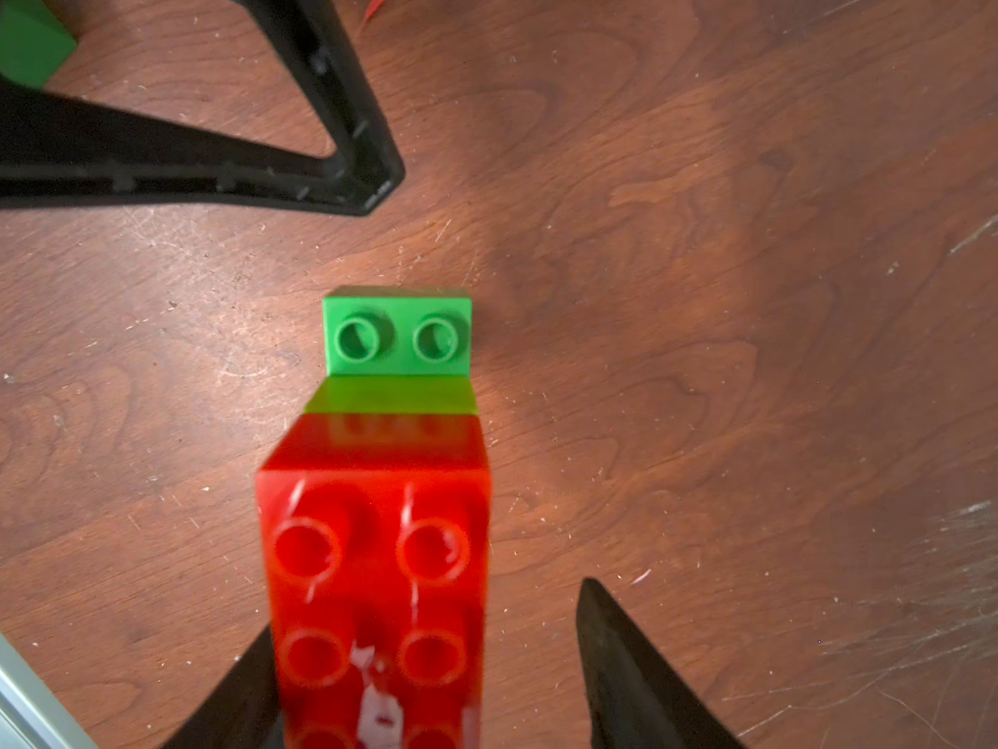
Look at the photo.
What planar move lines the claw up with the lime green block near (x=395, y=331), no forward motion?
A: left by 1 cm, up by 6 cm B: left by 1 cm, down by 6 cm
A
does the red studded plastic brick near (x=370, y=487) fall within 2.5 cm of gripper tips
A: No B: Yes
A
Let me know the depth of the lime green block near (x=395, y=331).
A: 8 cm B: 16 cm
A
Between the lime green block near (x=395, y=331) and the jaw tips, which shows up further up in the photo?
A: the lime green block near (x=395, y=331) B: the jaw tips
A
